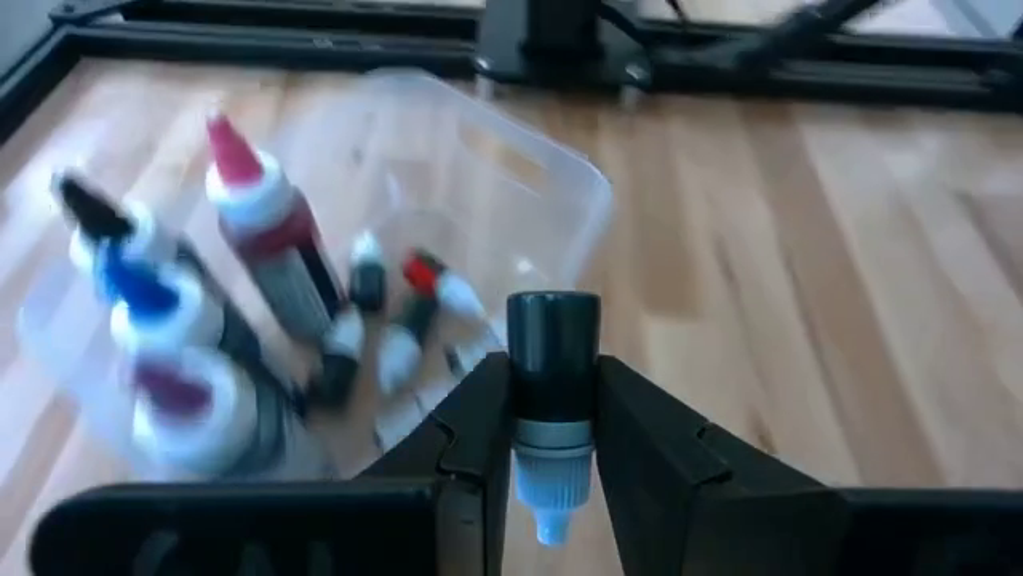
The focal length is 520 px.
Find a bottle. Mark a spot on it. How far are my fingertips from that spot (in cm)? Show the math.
Where the fingertips would meet: at (563, 383), depth ~ 11.0 cm
Bottle: at (267, 223), depth ~ 19.0 cm
Ahead = object depth - fingertip depth = 19.0 - 11.0 = 8.0 cm
Right of the fingertips ~ -10.1 cm
Down from the fingertips ~ -4.4 cm
Straight-line distance = sqrt(ahead**2 + right**2 + down**2) = sqrt(8.0**2 + (-10.1)**2 + (-4.4)**2) = 13.6 cm
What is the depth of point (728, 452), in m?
0.066
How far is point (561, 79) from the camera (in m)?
0.365
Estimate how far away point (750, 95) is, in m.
0.387
